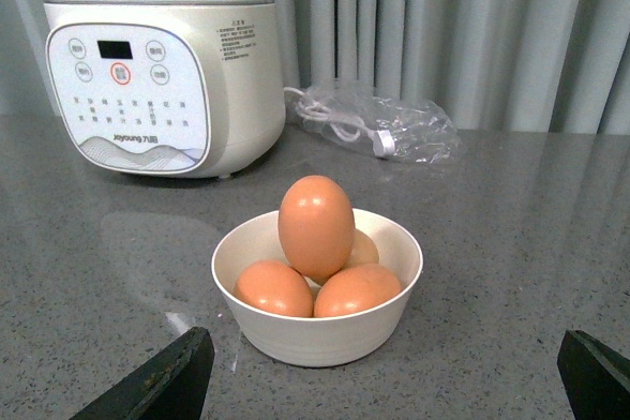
How should the jaws travel relative to themselves to get to the white bowl at pixel [336, 341]?
[A] 1.1 centimeters left, then 7.6 centimeters down, then 8.2 centimeters forward [B] 1.1 centimeters left, then 7.6 centimeters up, then 8.2 centimeters forward
A
how much left or right till im lined up with the egg at pixel [270, 285]
[A] 4.7 centimeters left [B] 4.7 centimeters right
A
How far away is the white rice cooker at pixel [165, 69] from the hand's fingertips?
[A] 35.3 centimeters [B] 67.4 centimeters
A
How far must the end effector move forward until its tips are level with the egg at pixel [270, 285]?
[A] 11.1 centimeters [B] 5.2 centimeters [C] 7.6 centimeters
A
